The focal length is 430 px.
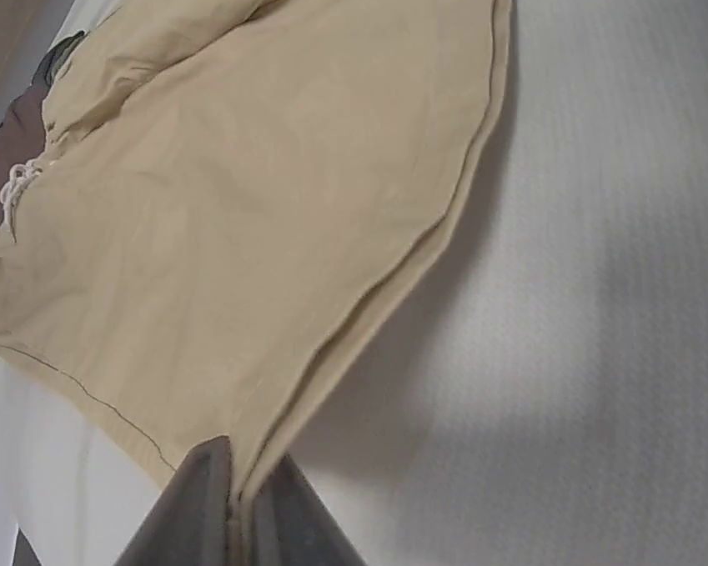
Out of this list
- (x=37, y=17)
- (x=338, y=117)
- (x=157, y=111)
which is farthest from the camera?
(x=37, y=17)

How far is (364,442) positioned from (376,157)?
89 mm

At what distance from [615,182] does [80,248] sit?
284 millimetres

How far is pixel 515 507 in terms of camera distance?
10.4 cm

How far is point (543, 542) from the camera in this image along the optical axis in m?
0.10

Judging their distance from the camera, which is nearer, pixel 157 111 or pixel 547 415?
pixel 547 415

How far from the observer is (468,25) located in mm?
128

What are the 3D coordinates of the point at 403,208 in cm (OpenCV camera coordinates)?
(1.4, -2.0, 12.3)

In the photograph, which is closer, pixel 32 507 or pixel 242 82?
pixel 242 82

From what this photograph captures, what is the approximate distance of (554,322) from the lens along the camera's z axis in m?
0.11

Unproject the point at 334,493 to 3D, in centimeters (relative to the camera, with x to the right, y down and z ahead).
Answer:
(-0.4, 6.5, 13.2)

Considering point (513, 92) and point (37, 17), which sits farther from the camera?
point (37, 17)

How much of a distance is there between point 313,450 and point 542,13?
0.521 ft

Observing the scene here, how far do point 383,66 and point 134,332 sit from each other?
162mm

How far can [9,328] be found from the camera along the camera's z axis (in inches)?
11.11

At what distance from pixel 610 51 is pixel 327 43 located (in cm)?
10.8

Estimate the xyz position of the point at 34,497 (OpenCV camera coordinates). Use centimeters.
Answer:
(-21.8, 16.7, 24.5)

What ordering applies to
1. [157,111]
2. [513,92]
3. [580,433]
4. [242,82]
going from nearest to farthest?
[580,433]
[513,92]
[242,82]
[157,111]

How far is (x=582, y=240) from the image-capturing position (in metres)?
0.11

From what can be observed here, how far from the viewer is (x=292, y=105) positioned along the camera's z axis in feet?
0.54

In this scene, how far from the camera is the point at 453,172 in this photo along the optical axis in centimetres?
12.0

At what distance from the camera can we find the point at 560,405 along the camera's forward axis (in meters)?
0.10

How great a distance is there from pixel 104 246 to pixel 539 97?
0.771 feet
